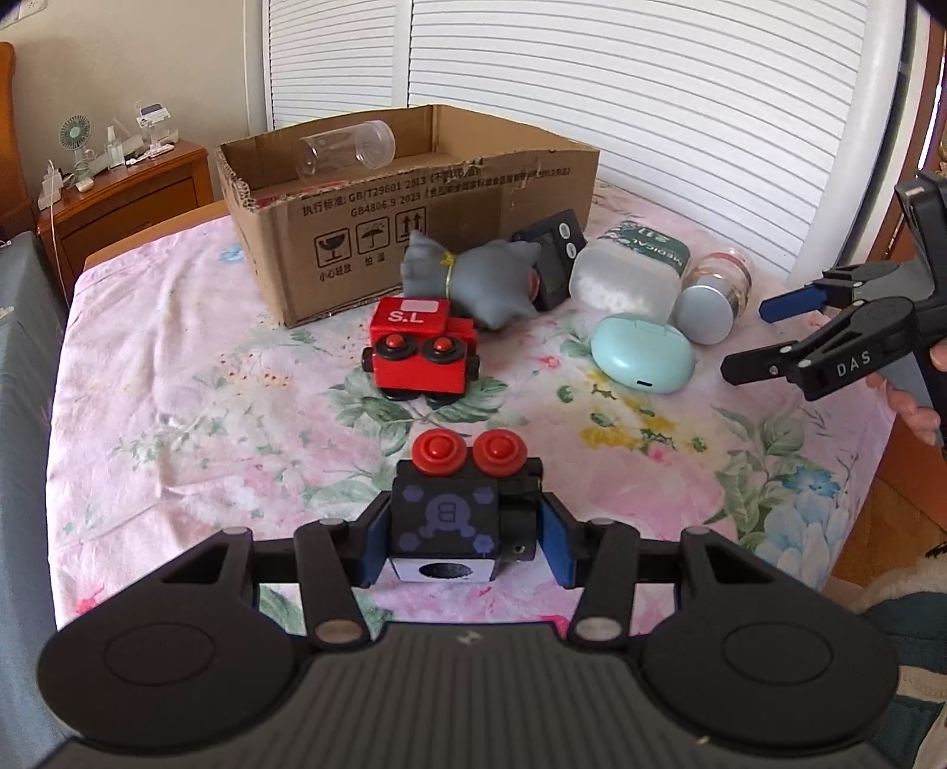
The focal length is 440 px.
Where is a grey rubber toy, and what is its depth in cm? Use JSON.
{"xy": [473, 277], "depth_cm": 21.9}
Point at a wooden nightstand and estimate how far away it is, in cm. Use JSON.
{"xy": [125, 195], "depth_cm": 71.0}
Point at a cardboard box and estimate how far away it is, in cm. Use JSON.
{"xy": [379, 236], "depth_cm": 23.0}
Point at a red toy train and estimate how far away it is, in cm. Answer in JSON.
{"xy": [417, 352], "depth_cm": 19.1}
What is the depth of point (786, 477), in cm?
18.0
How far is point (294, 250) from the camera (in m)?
0.205
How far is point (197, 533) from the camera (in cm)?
14.8
